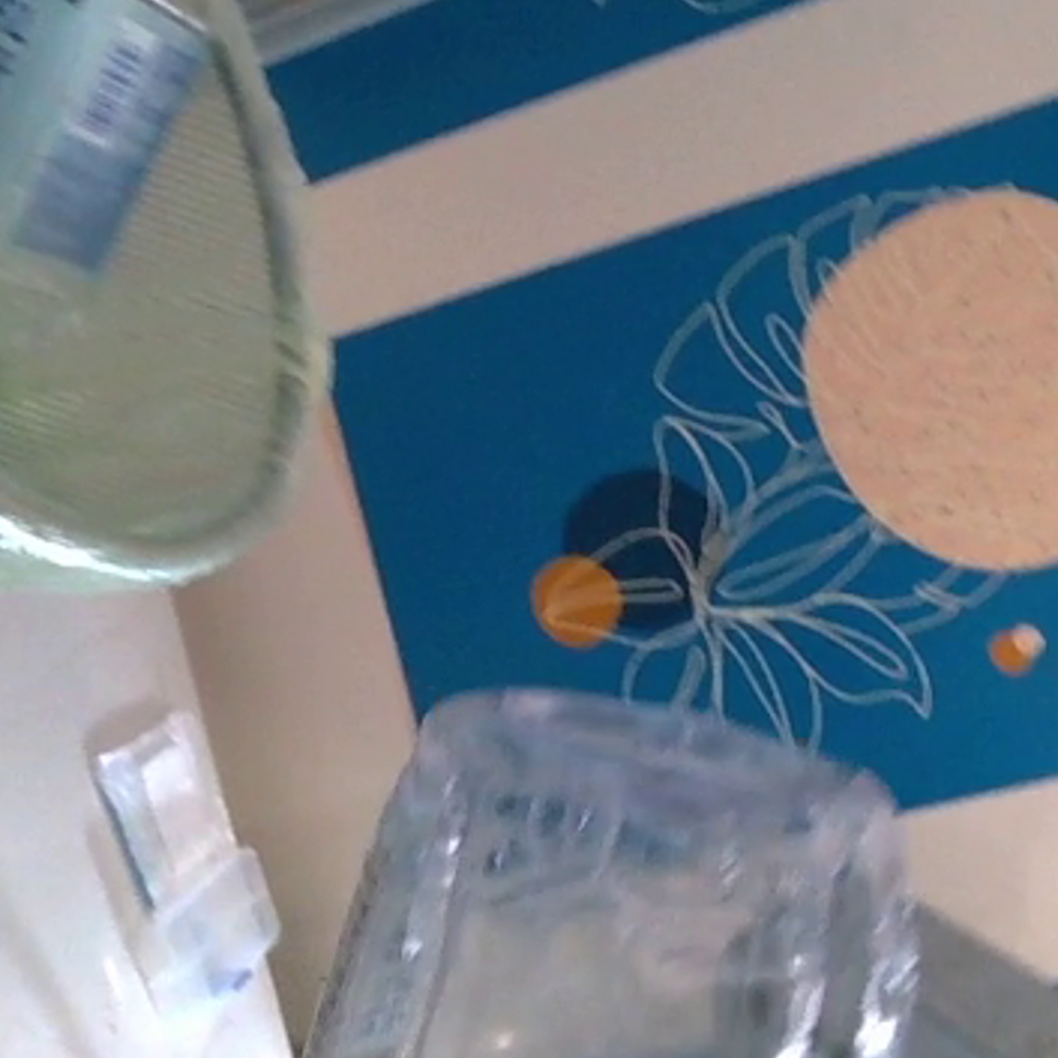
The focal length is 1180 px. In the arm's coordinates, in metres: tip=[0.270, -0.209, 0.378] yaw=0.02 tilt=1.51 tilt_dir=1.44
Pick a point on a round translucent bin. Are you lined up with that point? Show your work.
Round translucent bin: pixel (199, 481)
Where the gripper would land, going straight down: left of the image
Gap right in the image ≈ 0.040 m
Gap up in the image ≈ 0.202 m
Image right, in the arm's axes = (cos(yaw), sin(yaw)) = (cos(0.02), sin(0.02)) = (1.000, 0.020)
Image up, in the arm's axes = (-sin(yaw), cos(yaw)) = (-0.020, 1.000)
Move = gap right · image right + gap up · image up = 0.040 · (1.000, 0.020) + 0.202 · (-0.020, 1.000) = (0.036, 0.203) m
New position = tip + move = (0.270, -0.209) + (0.036, 0.203) = (0.306, -0.006) m
Length of the move = √(0.036² + 0.203²) = 0.206 m
Lined up (within 0.02 m)? 0.206 ≥ 0.02, so no
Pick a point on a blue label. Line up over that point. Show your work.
Blue label: pixel (46, 103)
Where the gripper would land, going straight down: left of the image
Gap right in the image ≈ -0.049 m, ignoring height (the point only appears right of the landing spot because of the viewpoint)
Gap up in the image ≈ 0.258 m
Image right, in the arm's axes = (cos(yaw), sin(yaw)) = (cos(0.02), sin(0.02)) = (1.000, 0.020)
Image up, in the arm's axes = (-sin(yaw), cos(yaw)) = (-0.020, 1.000)
Move = gap right · image right + gap up · image up = -0.049 · (1.000, 0.020) + 0.258 · (-0.020, 1.000) = (-0.054, 0.257) m
New position = tip + move = (0.270, -0.209) + (-0.054, 0.257) = (0.216, 0.048) m
Length of the move = √((-0.054)² + 0.257²) = 0.263 m
Lined up already (within 0.02 m)? 0.263 ≥ 0.02, so no
